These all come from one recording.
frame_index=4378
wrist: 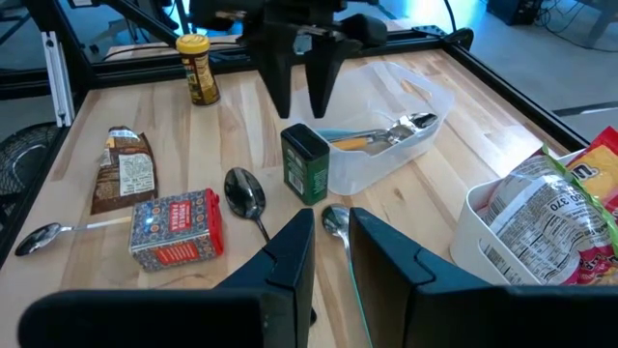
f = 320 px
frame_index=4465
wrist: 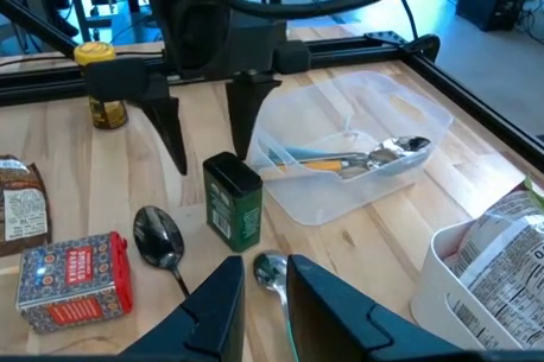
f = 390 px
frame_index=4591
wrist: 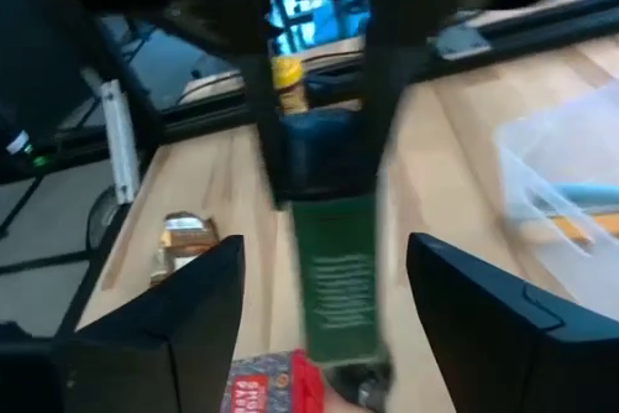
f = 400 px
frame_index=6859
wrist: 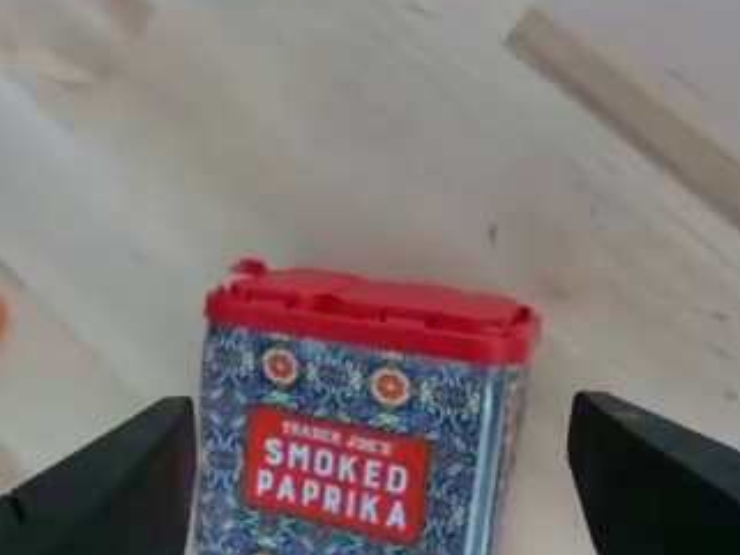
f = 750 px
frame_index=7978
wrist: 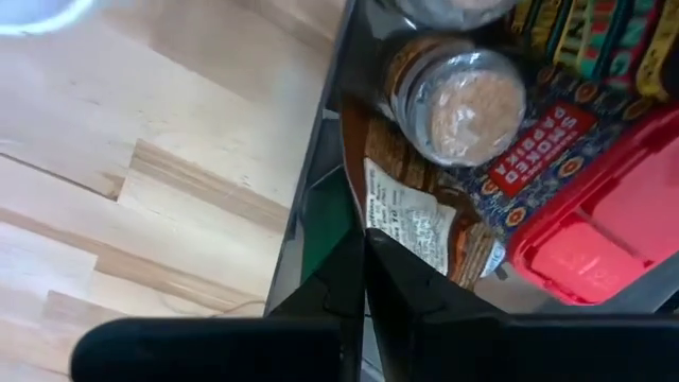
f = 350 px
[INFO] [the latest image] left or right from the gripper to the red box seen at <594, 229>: right
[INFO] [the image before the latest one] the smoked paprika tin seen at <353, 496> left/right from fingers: left: 0.5 cm
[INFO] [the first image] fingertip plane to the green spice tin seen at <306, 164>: 21.8 cm
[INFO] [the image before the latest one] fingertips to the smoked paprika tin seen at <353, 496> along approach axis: 2.9 cm
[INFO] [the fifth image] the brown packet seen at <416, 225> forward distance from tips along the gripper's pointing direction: 1.5 cm
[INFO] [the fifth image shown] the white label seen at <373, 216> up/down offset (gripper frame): up: 0.6 cm
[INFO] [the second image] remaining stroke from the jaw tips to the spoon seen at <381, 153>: 34.4 cm
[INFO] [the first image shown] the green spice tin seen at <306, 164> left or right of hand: left
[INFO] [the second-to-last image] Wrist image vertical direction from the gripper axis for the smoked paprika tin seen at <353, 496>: down
